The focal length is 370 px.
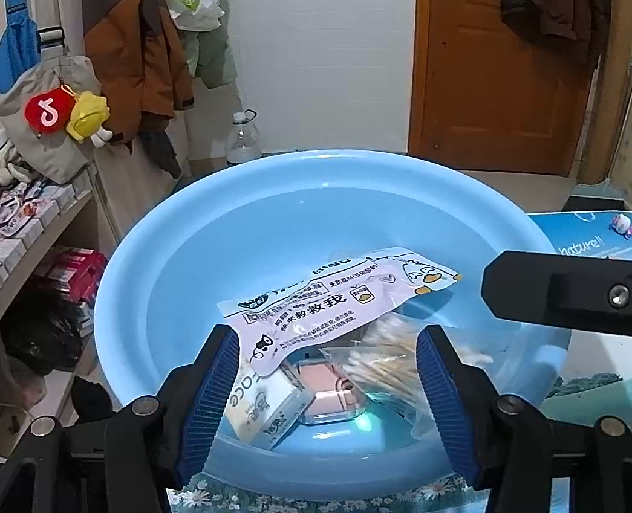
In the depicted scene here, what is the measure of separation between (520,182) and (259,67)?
4.245 feet

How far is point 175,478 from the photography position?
6.4 cm

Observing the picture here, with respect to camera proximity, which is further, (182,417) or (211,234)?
(211,234)

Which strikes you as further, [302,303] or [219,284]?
[219,284]

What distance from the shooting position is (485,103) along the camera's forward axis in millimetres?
1413

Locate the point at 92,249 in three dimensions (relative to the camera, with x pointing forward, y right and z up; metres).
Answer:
(0.967, -0.665, 0.012)

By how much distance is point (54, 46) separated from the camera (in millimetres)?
602

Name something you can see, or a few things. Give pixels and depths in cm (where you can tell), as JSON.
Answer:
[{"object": "clear case", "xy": [329, 383]}, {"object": "blue basin", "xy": [183, 262], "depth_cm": 24.6}, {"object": "snack packet", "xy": [335, 304], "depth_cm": 22.7}]

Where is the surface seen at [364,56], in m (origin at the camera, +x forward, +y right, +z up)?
(1.338, 0.194, 0.805)

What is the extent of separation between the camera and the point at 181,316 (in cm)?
23.2

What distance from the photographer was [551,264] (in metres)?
0.09

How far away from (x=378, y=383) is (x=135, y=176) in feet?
3.79

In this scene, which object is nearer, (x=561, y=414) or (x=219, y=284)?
(x=561, y=414)

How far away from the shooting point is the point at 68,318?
82.0 centimetres

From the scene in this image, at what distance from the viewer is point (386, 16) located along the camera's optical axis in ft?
4.01

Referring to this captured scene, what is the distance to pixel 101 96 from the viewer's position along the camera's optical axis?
761 mm

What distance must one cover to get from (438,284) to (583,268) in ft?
0.54

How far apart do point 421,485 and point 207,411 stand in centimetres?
7.4
